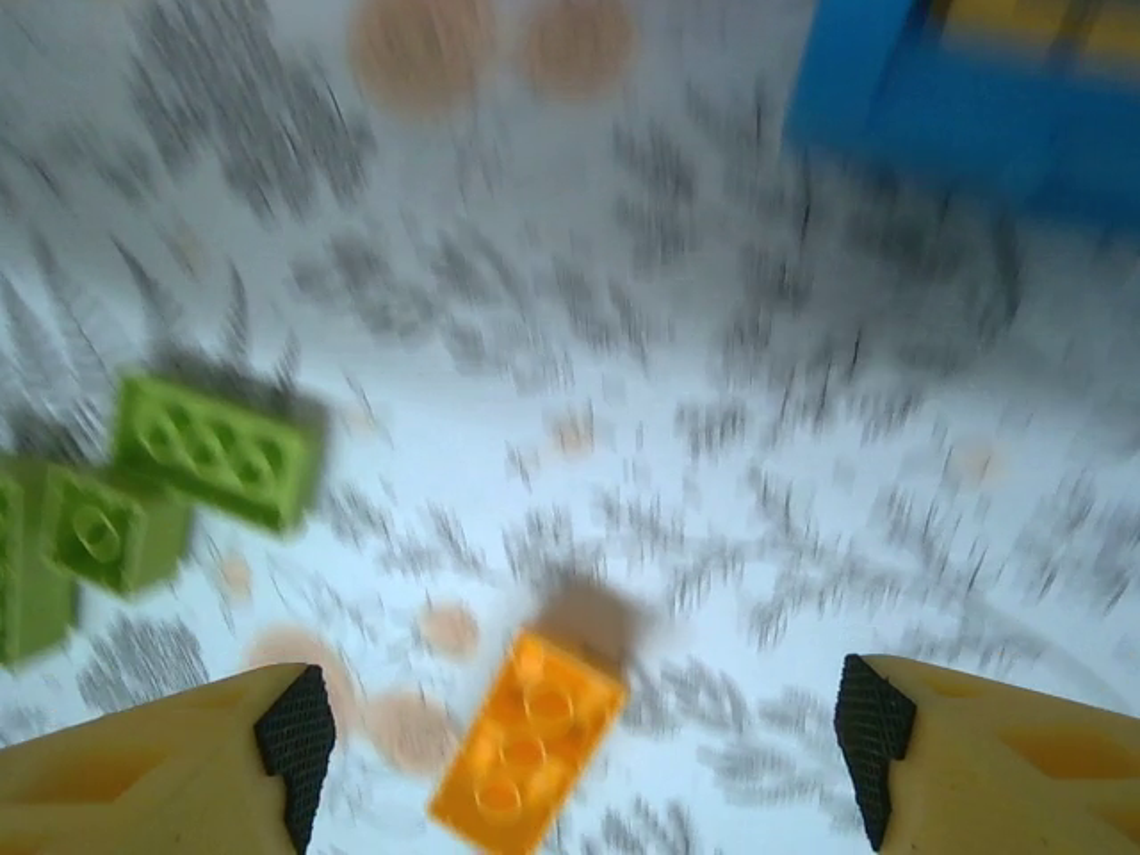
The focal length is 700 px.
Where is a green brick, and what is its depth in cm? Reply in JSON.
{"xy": [243, 462], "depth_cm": 20.2}
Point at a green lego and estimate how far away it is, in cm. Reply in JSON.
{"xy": [38, 595], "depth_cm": 21.9}
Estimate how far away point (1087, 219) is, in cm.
13.0
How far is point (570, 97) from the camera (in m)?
0.173
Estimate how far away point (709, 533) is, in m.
0.181
